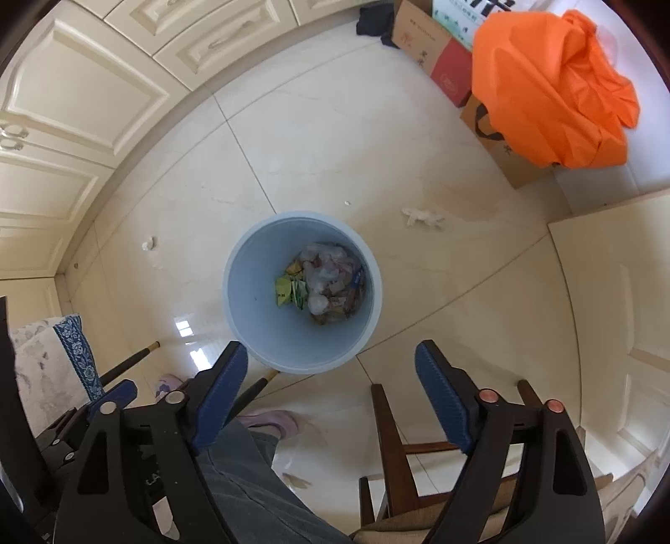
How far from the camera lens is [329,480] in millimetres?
629

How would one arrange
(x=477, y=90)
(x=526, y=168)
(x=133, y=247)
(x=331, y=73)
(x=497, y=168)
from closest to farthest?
(x=477, y=90)
(x=526, y=168)
(x=497, y=168)
(x=331, y=73)
(x=133, y=247)

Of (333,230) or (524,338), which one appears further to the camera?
(524,338)

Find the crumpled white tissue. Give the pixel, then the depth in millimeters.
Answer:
(423, 216), 548 millimeters

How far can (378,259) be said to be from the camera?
0.57 metres

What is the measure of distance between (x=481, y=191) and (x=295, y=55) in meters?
0.68

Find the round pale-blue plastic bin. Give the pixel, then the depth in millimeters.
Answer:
(302,368), 348 millimeters

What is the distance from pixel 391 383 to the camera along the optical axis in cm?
58.1

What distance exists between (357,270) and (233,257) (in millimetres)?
264

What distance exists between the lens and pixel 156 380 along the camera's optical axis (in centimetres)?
70.6

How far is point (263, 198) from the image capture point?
24.08 inches

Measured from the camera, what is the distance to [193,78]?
1.691ft

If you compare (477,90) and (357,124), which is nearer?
(477,90)

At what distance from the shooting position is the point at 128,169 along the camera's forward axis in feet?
2.19

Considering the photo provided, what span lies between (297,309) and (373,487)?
65.2 centimetres

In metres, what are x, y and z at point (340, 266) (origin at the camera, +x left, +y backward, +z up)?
(-0.023, -0.530, 0.014)

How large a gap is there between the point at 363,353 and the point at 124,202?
954mm

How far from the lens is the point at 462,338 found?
54.9cm

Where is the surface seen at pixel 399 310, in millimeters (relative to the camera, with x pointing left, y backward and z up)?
(-161, -570, -85)
